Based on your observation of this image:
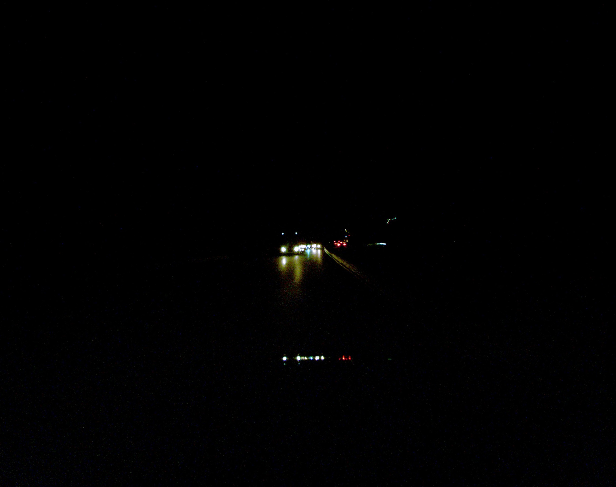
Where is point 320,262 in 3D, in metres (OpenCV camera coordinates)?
(1.01, 1.42, 18.69)

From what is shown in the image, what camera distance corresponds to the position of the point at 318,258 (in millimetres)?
22722

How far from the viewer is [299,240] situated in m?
31.3

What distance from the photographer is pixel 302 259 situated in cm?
2245

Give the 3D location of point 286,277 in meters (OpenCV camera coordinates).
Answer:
(-1.14, 1.56, 10.83)

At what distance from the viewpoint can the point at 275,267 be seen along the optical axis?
15.5 meters

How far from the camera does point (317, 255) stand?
28.1 metres

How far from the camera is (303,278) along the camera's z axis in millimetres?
10179

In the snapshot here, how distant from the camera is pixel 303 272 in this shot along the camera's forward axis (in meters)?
12.4

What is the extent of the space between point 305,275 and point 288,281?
1964 millimetres

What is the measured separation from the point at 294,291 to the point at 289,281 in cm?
205

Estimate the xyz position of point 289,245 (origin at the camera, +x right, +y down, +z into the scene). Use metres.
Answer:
(-2.80, -0.01, 30.97)

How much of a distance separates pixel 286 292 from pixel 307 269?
5.85 m

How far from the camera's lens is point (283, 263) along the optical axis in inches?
709

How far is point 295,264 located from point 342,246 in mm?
36082

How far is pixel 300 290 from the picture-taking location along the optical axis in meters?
7.56
